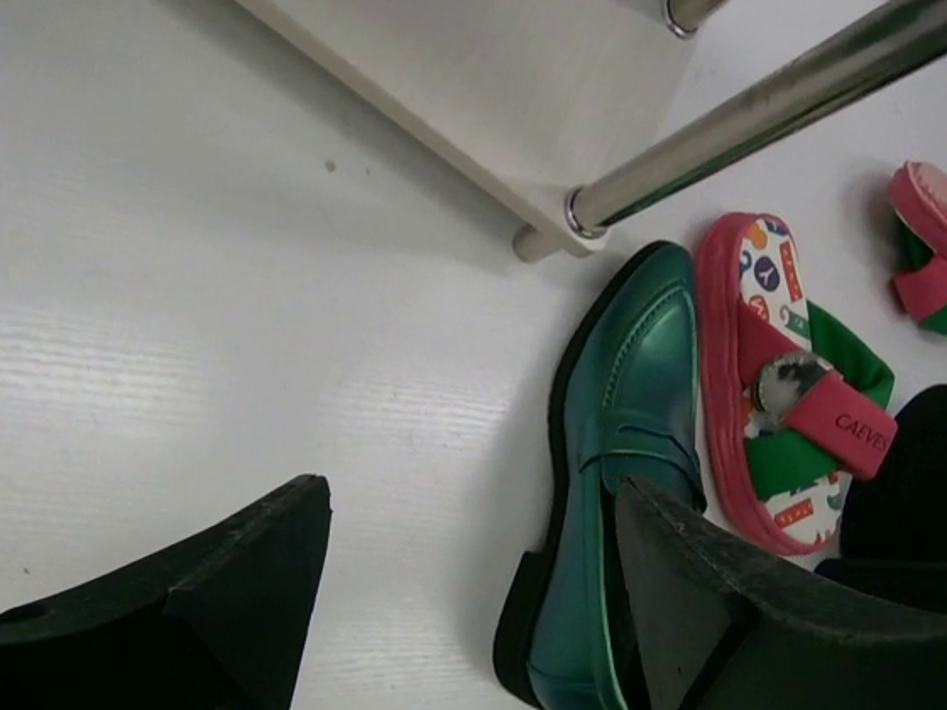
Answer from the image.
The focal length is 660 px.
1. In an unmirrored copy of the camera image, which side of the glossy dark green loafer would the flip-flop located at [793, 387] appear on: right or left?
Right
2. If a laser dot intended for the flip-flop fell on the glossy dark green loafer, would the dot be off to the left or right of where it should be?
Left
